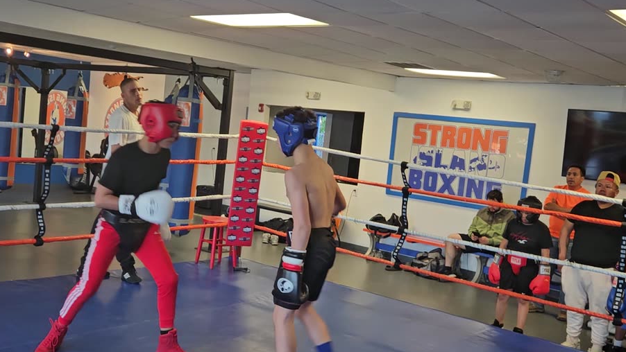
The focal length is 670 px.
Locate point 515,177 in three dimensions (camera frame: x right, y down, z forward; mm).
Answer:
(2160, 19, 7147)

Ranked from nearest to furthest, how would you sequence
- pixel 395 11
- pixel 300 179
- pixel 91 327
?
pixel 300 179 < pixel 91 327 < pixel 395 11

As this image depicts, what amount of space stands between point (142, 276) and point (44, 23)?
85.9 inches

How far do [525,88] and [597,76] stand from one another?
1303mm

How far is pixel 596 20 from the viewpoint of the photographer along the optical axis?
3.41 meters

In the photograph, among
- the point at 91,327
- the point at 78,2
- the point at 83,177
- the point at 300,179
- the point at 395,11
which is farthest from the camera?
the point at 83,177

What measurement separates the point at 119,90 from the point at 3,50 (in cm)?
221

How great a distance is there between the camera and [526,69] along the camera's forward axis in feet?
19.2

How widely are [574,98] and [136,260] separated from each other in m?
4.56

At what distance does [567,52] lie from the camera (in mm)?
4605

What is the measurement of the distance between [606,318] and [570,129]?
3830mm

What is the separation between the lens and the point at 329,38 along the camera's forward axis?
16.8 ft

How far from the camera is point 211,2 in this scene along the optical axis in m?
4.08

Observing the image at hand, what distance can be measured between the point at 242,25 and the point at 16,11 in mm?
1633

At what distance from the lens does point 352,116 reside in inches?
339

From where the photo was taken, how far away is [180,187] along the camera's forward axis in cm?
690

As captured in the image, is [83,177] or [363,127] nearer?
[363,127]

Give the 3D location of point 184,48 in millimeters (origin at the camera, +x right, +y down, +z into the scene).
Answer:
(-1149, -1142, 5955)

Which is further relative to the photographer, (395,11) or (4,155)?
(4,155)

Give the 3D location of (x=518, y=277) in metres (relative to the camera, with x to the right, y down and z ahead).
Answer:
(1.37, 0.68, 4.47)

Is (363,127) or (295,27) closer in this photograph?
(295,27)

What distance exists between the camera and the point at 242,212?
441 cm

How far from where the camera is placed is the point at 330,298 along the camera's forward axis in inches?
161
